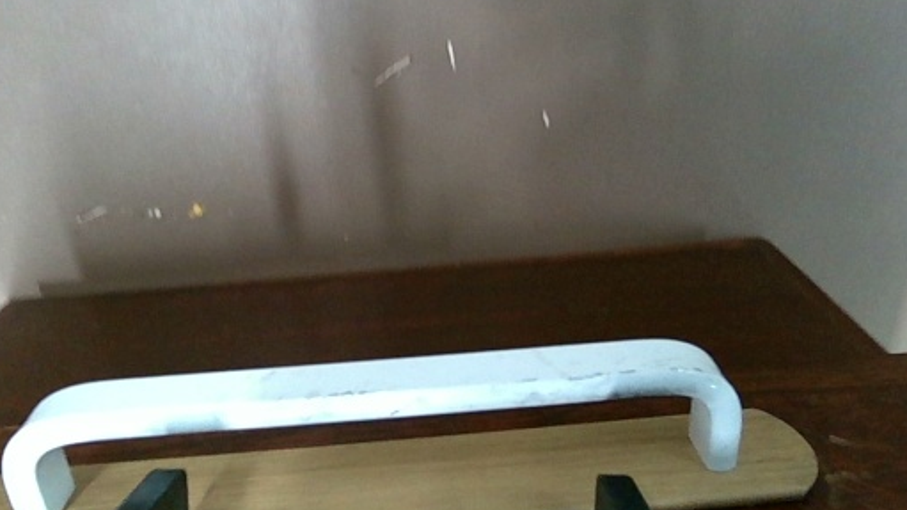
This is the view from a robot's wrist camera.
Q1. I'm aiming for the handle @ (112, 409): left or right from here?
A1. Compared with the jaws, the handle @ (112, 409) is off to the left.

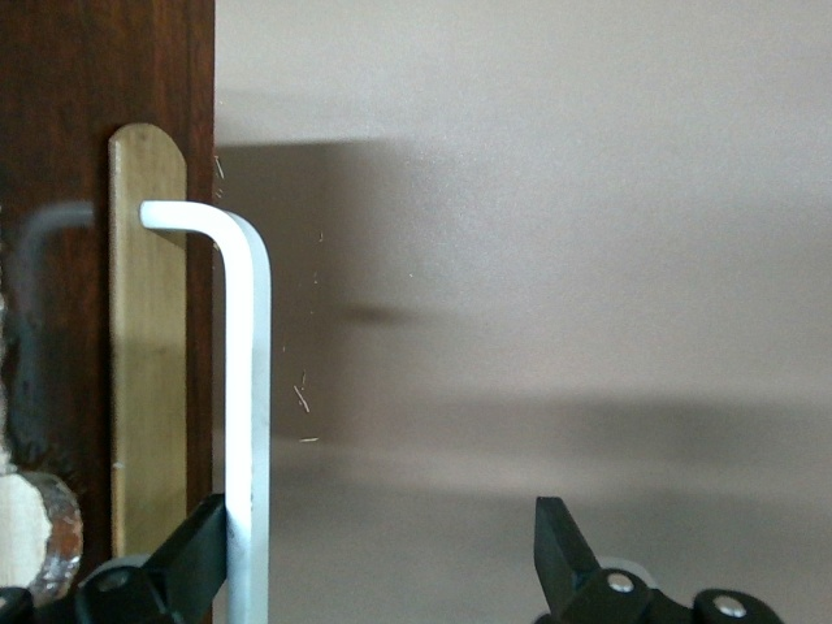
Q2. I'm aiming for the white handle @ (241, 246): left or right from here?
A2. Compared with the jaws, the white handle @ (241, 246) is off to the left.

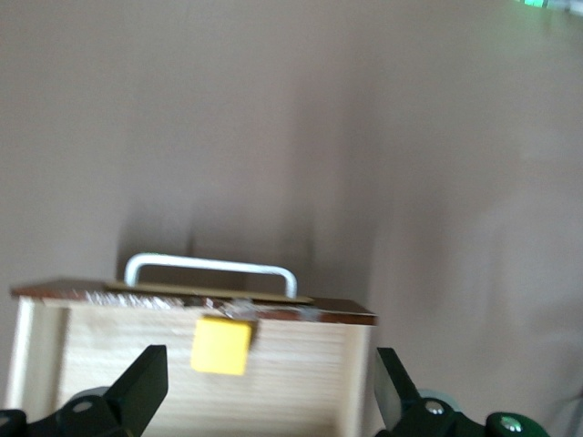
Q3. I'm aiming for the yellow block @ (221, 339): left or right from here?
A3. Compared with the jaws, the yellow block @ (221, 339) is off to the left.

